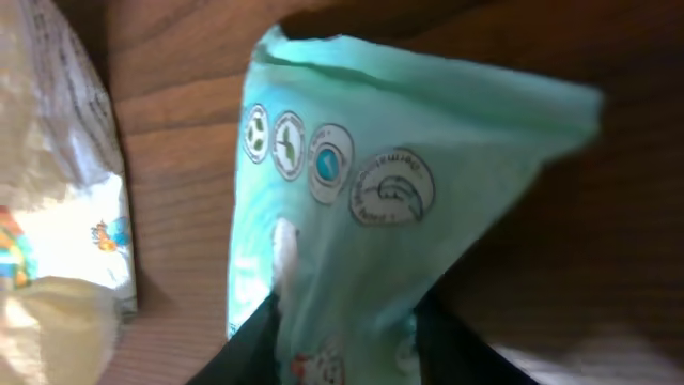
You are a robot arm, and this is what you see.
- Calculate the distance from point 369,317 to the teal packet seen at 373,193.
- about 2.9 centimetres
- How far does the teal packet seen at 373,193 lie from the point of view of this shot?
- about 7.5 centimetres
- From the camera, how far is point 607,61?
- about 6.8 centimetres
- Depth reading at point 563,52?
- about 7.1 centimetres
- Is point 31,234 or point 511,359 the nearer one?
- point 511,359
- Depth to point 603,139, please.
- about 7.1 centimetres
